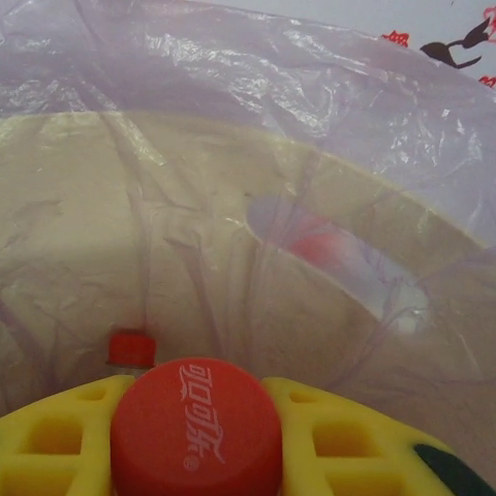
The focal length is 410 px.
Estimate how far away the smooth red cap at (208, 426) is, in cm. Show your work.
Actual span ≈ 2.8 cm
Edges: (112, 426), (280, 426)
Span in the image = 280 - 112 = 168 px
Distance from the camera = focal length * actual span / span in the image = 410 * 2.8 / 168 = 6.8 cm
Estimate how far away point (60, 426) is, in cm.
7.2
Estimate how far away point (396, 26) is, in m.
0.245
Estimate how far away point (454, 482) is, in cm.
5.6
